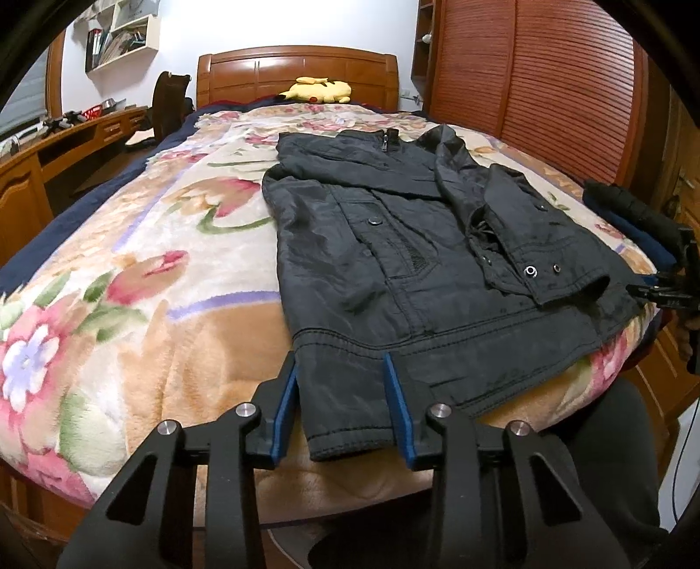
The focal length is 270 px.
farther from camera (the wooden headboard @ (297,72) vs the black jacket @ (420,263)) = The wooden headboard
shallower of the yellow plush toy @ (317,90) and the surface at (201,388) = The surface at (201,388)
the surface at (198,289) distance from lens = 6.7 inches
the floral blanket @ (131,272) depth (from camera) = 7.2 inches
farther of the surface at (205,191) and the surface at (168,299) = The surface at (205,191)
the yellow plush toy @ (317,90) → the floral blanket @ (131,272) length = 63.8 inches
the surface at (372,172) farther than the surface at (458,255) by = 6.8 inches
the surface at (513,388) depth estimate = 4.7 inches
